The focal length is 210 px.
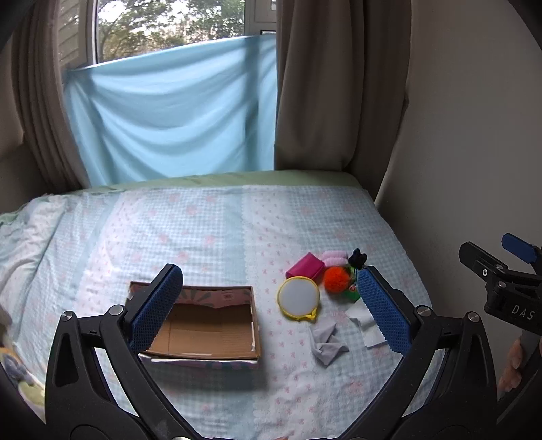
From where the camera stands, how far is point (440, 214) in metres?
0.592

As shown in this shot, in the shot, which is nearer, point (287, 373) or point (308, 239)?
point (287, 373)

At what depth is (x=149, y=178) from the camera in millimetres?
1122

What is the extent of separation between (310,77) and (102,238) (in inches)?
40.59

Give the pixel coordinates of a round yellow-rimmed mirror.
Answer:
(298, 298)

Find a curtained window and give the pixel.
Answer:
(169,118)

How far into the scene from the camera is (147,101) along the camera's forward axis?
0.822m

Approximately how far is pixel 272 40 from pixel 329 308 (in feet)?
3.511

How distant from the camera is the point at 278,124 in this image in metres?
0.850

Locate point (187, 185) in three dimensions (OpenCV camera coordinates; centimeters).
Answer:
(-36.6, -9.6, 85.2)

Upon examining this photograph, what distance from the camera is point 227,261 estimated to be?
1.960ft

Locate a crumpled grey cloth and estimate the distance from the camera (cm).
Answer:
[327, 342], 41.9 cm

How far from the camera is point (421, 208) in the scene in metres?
0.695

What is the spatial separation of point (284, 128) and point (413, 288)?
779 mm

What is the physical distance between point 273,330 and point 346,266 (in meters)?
0.269

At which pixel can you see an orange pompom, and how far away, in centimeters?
(335, 279), 49.9 centimeters

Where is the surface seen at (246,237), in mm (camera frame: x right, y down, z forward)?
(-81, 97, 666)

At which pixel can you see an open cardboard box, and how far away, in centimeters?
(203, 325), 44.3 centimeters

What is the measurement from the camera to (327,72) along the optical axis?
65.5cm

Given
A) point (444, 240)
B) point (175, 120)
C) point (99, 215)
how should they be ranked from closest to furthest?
point (444, 240) → point (99, 215) → point (175, 120)

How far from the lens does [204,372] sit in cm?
35.1

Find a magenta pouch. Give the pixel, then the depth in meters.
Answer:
(305, 265), 0.555 meters

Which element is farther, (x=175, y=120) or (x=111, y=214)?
(x=175, y=120)
